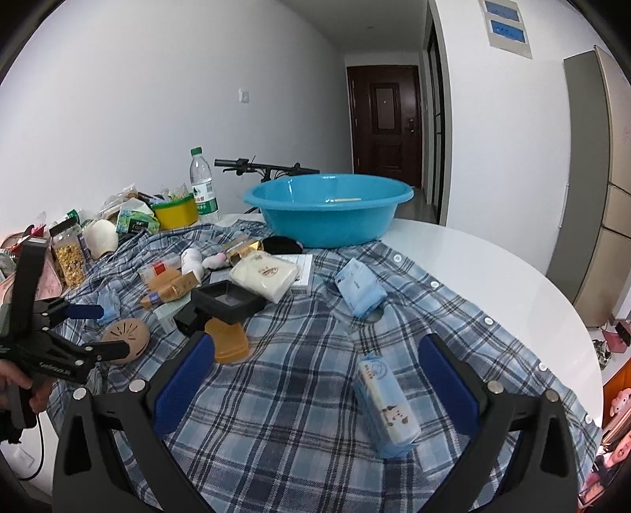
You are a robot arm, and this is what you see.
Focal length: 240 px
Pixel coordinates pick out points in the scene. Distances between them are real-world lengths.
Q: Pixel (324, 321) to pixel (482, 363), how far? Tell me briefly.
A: approx 0.180 m
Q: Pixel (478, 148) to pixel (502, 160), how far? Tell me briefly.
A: approx 0.183 m
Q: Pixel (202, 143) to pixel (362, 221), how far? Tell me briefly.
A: approx 1.093 m
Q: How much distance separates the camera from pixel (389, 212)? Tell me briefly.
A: It's about 0.409 m away.
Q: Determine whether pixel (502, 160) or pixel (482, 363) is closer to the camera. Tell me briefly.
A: That would be pixel (482, 363).
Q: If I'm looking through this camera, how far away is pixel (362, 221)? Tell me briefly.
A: Somewhere near 0.387 m.
